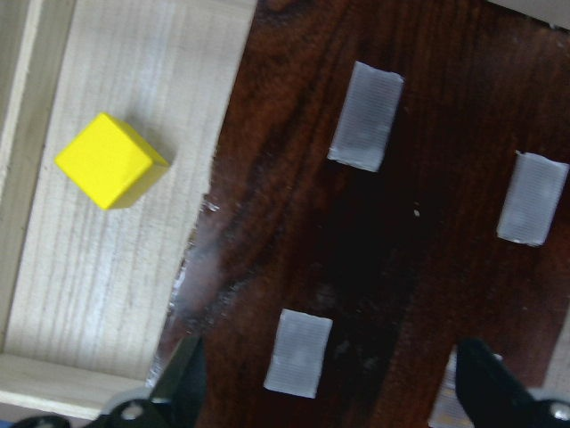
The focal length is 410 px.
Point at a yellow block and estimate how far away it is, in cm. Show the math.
Position in the image: (109, 160)
Opposite edges: (81, 132), (141, 193)
Size in the image = √((141 - 81)² + (193 - 132)²) = 86 px
Physical size ≈ 5.7 cm
Distance = focal length × physical size / size in the image = 410 × 5.7 / 86 = 27.2 cm
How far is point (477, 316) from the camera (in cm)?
25.2
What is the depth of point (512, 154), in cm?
25.3
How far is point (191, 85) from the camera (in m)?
0.324
